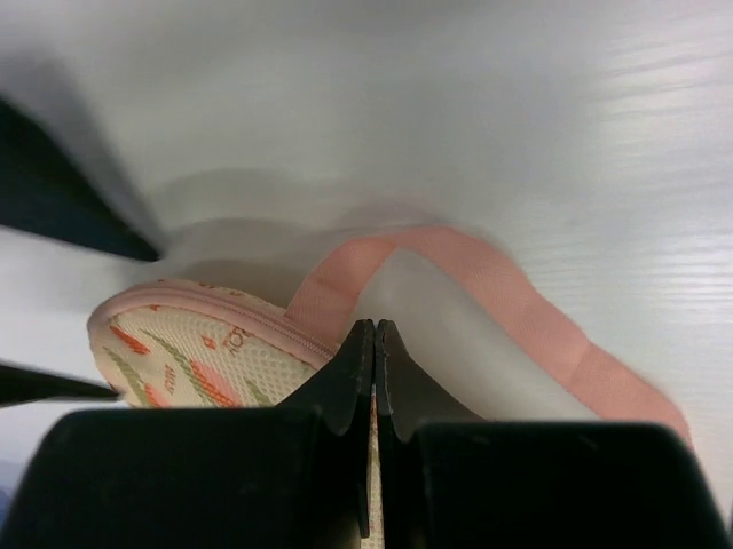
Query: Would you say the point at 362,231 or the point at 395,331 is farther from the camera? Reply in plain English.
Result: It's the point at 362,231.
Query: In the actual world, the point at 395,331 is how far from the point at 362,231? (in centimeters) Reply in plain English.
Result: 5.4 cm
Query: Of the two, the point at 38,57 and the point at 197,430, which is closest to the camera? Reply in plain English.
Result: The nearer one is the point at 197,430.
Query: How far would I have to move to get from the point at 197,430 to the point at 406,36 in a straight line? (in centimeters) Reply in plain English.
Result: Best guess: 13.2 cm.
